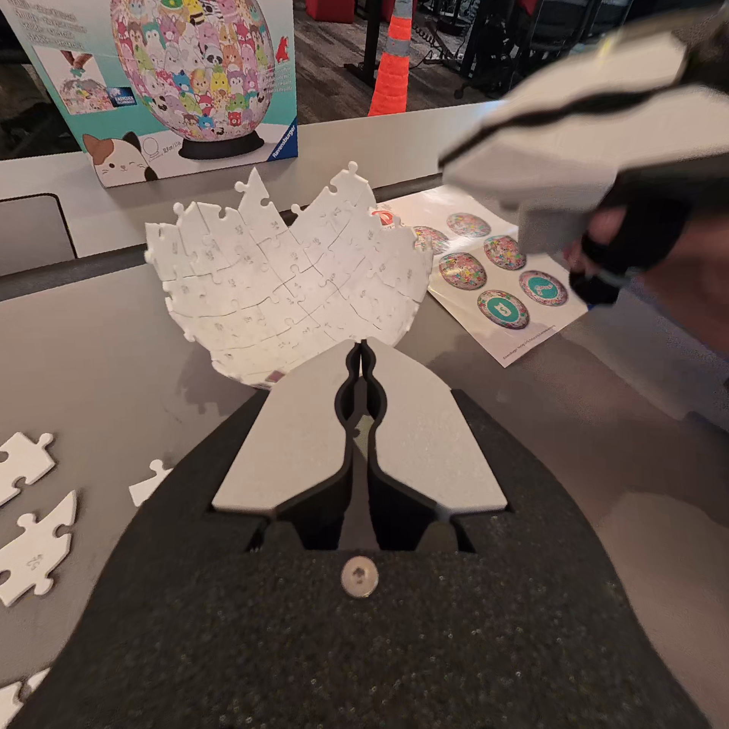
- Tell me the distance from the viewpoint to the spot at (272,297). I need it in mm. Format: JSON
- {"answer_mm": 184}
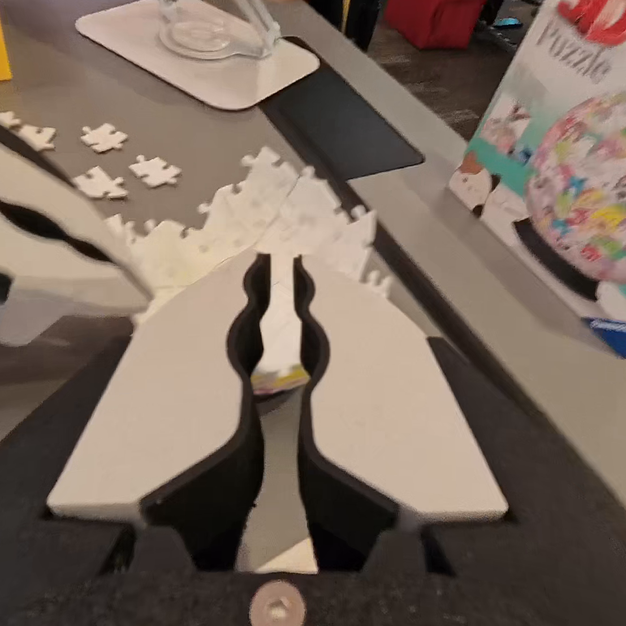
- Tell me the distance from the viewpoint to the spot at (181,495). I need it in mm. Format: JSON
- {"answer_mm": 65}
